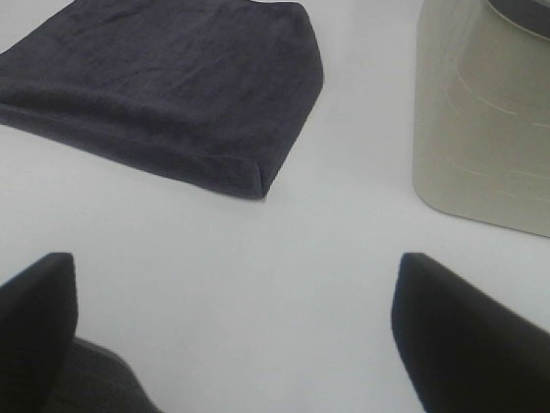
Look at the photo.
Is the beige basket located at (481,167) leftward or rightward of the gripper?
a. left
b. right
b
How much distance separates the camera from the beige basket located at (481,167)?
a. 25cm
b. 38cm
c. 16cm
b
